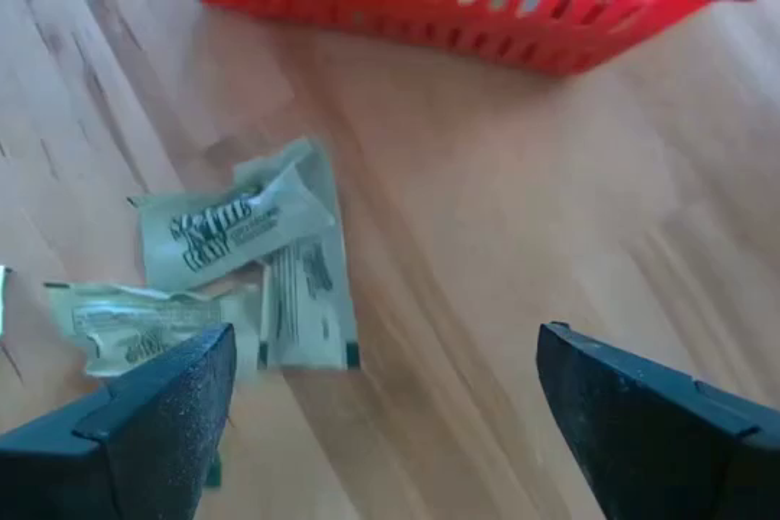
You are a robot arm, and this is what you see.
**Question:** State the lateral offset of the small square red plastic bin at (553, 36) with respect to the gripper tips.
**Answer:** right by 4.1 cm

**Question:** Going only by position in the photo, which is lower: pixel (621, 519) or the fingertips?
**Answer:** pixel (621, 519)

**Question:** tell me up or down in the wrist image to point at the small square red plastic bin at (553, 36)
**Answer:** up

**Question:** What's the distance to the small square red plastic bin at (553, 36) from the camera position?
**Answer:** about 11.8 cm

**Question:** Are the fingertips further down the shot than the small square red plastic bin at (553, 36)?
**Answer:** yes

